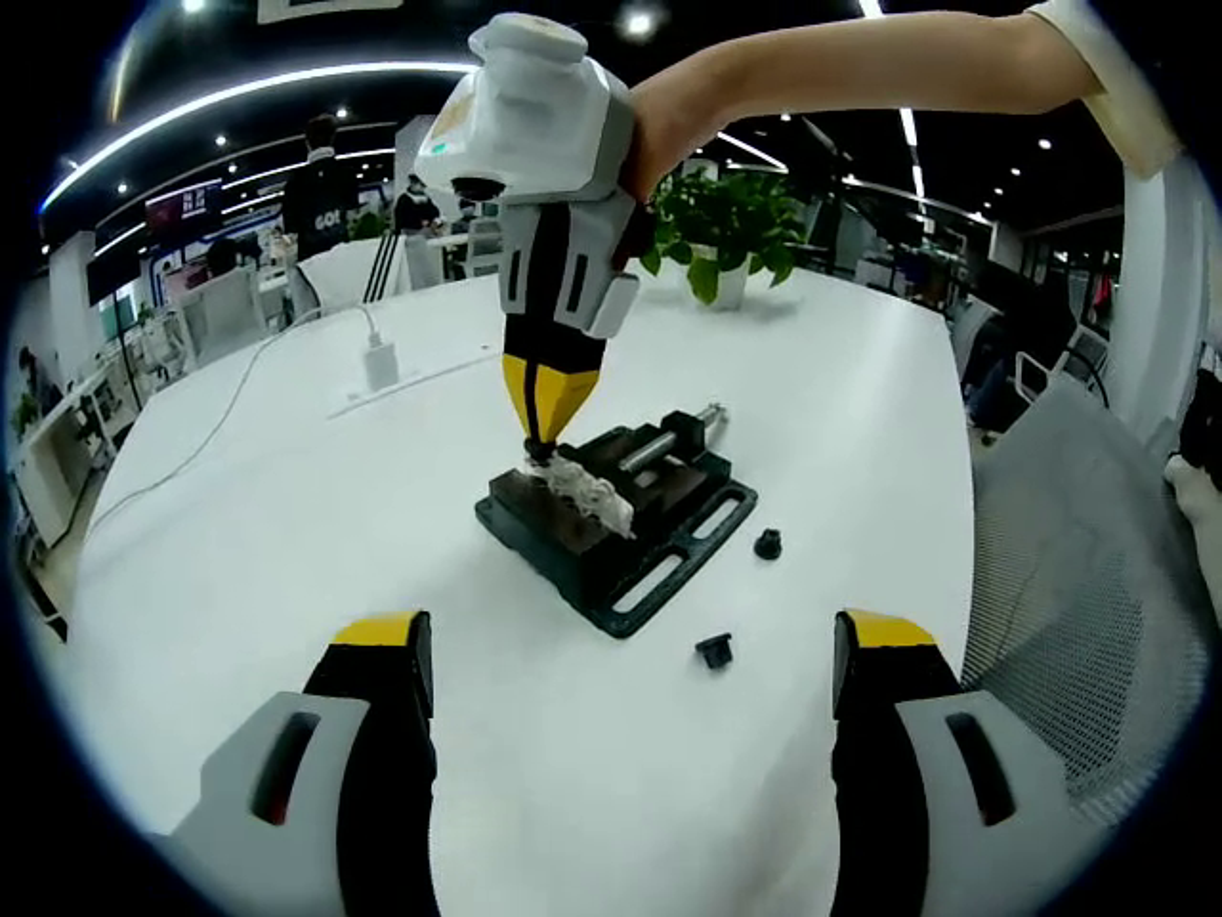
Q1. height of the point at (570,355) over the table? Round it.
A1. 5 inches

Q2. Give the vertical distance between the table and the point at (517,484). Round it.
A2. 2 inches

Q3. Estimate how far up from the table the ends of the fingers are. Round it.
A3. 3 inches

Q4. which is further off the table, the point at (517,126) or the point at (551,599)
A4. The point at (517,126)

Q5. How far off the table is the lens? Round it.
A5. 7 inches

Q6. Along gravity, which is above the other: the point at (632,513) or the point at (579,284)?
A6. The point at (579,284)

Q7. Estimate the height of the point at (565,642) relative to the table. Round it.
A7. 0 inches

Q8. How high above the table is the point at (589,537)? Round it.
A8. 2 inches

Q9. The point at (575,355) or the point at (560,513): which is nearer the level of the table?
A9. The point at (560,513)

